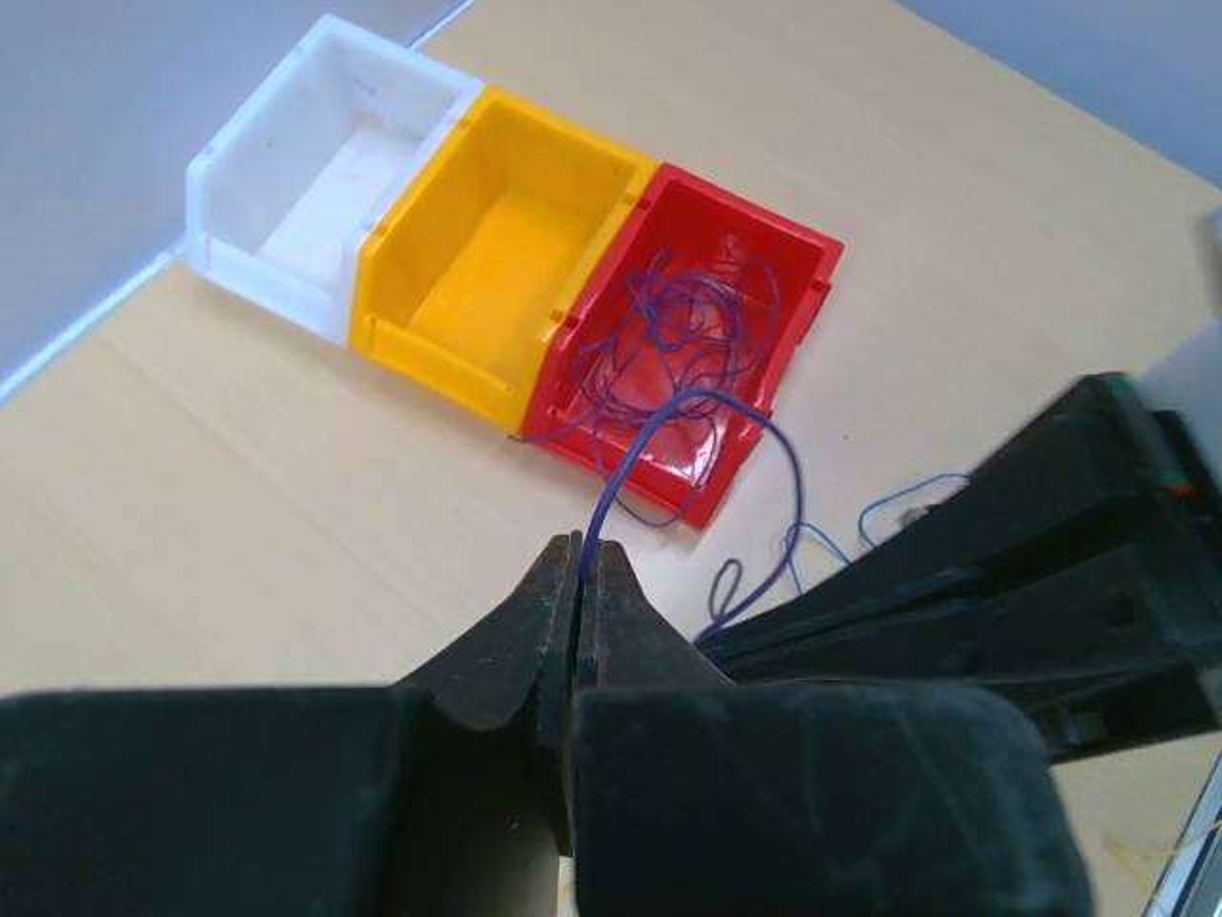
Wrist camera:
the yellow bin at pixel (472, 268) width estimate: 11.8 centimetres
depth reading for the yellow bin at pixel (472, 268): 50.1 centimetres
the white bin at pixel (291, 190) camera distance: 50.3 centimetres
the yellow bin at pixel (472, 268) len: 17.9 centimetres
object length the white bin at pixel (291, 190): 18.5 centimetres
